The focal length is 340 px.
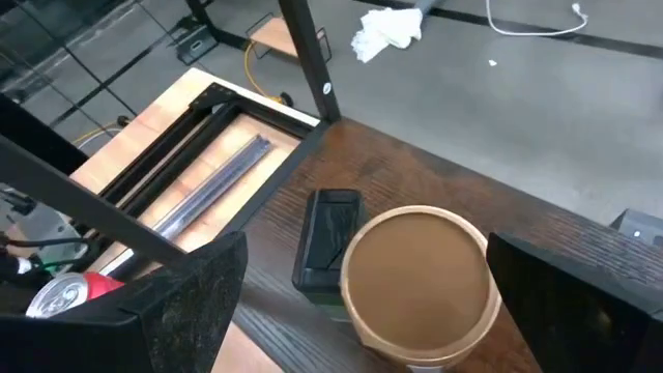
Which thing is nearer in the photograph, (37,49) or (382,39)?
(382,39)

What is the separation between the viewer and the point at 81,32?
9.380 ft

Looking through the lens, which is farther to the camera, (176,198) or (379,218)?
(176,198)

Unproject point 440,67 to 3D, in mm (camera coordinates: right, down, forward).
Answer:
(504, -589, 1638)

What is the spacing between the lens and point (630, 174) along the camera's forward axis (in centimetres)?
115.0

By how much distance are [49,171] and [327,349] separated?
189mm

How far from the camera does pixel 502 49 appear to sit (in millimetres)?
1610

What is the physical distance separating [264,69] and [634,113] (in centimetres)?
176.3

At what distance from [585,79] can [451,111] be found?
1.862ft

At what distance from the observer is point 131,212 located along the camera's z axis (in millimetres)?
464

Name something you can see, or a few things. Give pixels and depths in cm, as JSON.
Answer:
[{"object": "tan-lidded jar", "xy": [414, 280], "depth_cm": 12.6}, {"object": "black box", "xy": [326, 237], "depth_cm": 17.7}]

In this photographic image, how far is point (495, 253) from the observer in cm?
10.2

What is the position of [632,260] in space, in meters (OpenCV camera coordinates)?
(0.185, 0.046, 0.209)

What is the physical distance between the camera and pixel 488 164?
129.8 cm

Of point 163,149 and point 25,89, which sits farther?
point 25,89

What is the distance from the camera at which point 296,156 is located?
12.48 inches

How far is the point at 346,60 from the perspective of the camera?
6.003 feet

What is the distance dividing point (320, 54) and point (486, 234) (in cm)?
18.9
